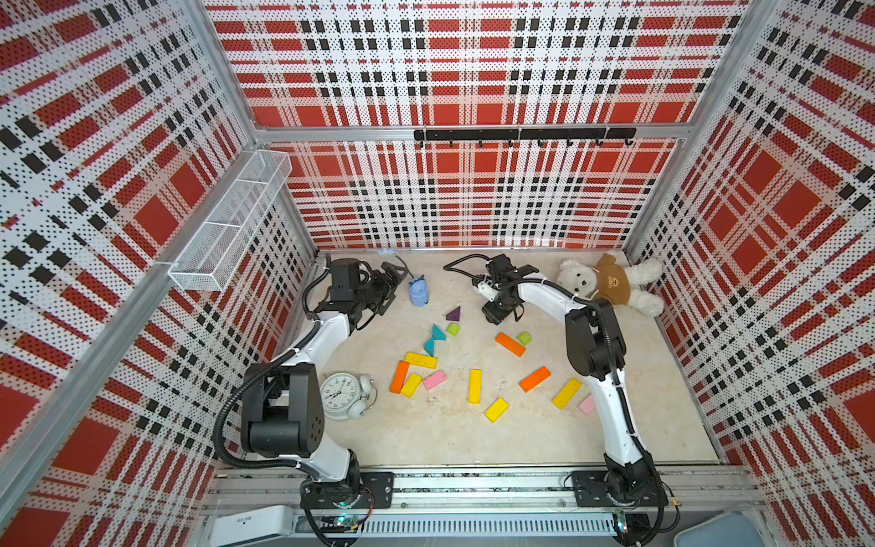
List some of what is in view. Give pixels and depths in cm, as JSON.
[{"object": "orange block", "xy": [530, 382], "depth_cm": 90.8}, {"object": "white twin-bell alarm clock", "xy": [345, 397], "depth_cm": 84.7}, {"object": "yellow upright block", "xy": [476, 396], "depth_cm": 88.1}, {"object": "yellow block", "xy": [427, 362], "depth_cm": 94.2}, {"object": "yellow block", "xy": [414, 381], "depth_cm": 90.9}, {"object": "orange block", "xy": [402, 370], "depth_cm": 93.5}]
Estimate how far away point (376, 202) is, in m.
1.12
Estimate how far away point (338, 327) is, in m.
0.61
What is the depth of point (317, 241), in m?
1.25
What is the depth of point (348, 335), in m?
0.66
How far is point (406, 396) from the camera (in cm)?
89.0
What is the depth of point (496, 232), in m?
1.25
